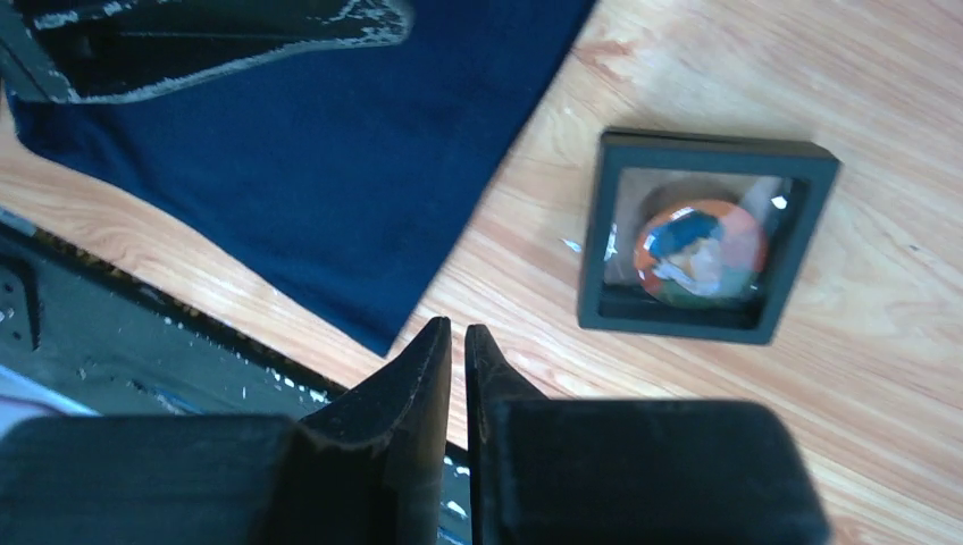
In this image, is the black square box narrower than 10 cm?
yes
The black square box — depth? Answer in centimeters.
16.3 cm
